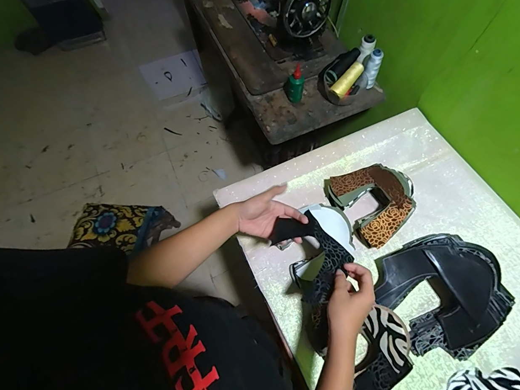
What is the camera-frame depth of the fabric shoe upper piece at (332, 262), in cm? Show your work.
Edge pixels: (278, 218), (326, 301)
Actual span across the view ≈ 16.5 cm
Apparent span = √((326 − 278)² + (301 − 218)²) = 96 px
Focal length ≈ 270 px
Distance from the camera = focal length × actual span / apparent span = 270 × 16.5 / 96 = 46.4 cm
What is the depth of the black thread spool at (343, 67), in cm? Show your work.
Edge pixels: (325, 80), (358, 48)
Actual span across the view ≈ 13.2 cm
Apparent span = √((358 − 325)² + (80 − 48)²) = 46 px
Distance from the camera = focal length × actual span / apparent span = 270 × 13.2 / 46 = 77.5 cm
